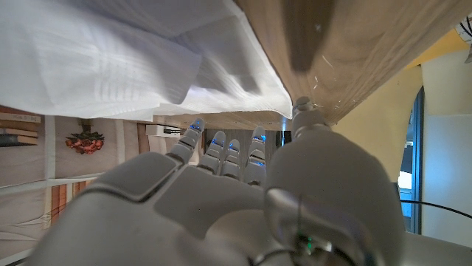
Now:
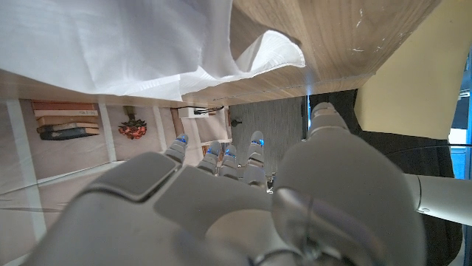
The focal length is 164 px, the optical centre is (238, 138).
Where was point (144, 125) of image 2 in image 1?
[100, 139]
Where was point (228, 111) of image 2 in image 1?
[203, 133]
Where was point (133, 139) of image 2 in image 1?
[84, 154]
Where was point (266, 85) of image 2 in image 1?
[237, 118]
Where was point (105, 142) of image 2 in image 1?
[44, 155]
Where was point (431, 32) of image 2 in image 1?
[384, 90]
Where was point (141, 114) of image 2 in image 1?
[100, 127]
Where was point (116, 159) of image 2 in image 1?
[55, 176]
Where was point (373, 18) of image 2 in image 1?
[328, 85]
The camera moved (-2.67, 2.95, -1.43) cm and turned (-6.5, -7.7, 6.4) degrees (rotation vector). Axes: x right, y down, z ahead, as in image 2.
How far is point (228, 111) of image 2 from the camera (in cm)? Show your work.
Match in image 1: (203, 133)
Lens distortion: small
Corrected for the turn = (203, 133) rotated by (6.5, 7.7, -6.4) degrees = (224, 117)
Disparity in y = 117 - 111 = 6 px, too small to triangulate
Depth by eye: about 103.6 cm
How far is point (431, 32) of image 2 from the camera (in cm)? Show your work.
Match in image 1: (384, 90)
Lens distortion: small, but non-square pixels can throw off triangulation
Depth by eye: about 108.1 cm
